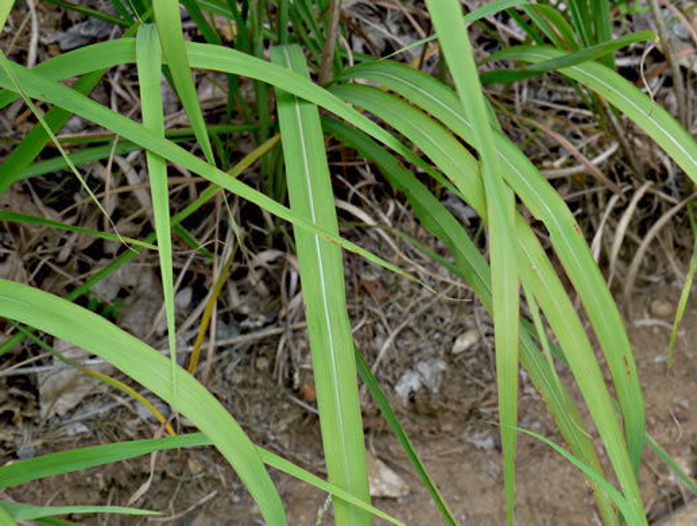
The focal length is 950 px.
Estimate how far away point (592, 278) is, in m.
0.56
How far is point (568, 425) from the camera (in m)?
0.56
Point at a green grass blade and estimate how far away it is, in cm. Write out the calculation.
Location: (499, 223)
Edge pixels: (455, 0), (511, 522)
Span in pixels = √((511 - 455)² + (522 - 0)²) = 525 px
Real span ≈ 27.0 cm
Distance = focal length · real span / span in pixels = 950 · 27.0 / 525 = 48.9 cm
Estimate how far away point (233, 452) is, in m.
0.51
